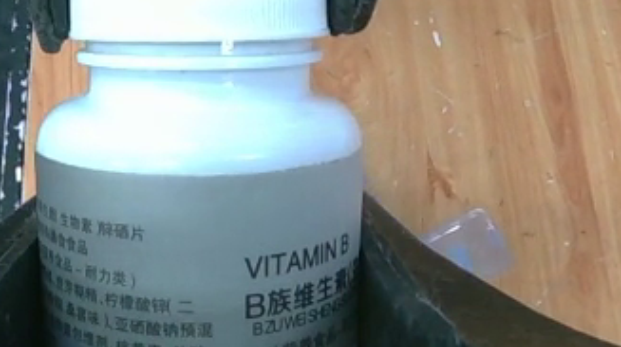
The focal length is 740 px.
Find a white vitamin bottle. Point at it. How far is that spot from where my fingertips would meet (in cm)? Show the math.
Where the fingertips would meet: pixel (207, 204), depth ≈ 14.9 cm
White vitamin bottle: pixel (196, 285), depth ≈ 9.2 cm
Ahead = object depth − fingertip depth = 9.2 − 14.9 = -5.7 cm
Right of the fingertips ≈ 0.1 cm
Down from the fingertips ≈ 0.3 cm
Straight-line distance = √(ahead² + right² + down²) = √((-5.7)² + 0.1² + 0.3²) = 5.7 cm
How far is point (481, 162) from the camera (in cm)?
35.3
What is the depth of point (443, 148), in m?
0.36
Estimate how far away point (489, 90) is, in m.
0.36
